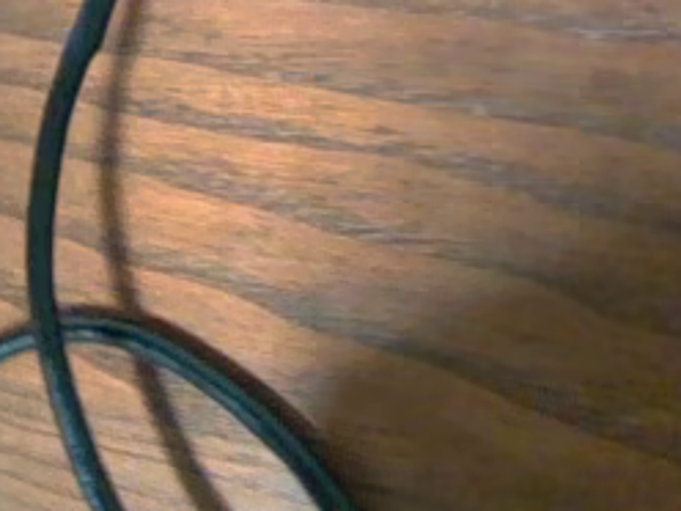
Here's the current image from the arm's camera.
[request] What depth does the camera see the point at column 361, row 20 at in cm? Just the number.
[reply] 14
[request] Need depth of the point at column 369, row 380 from the camera. Use cm. Just the number.
[reply] 13
[request] the camera and the point at column 451, row 482 less than 7.1 cm apart? (Y/N)
[reply] N
[request] What's the range from the camera to the point at column 630, row 424 in cm? Just the number.
[reply] 12
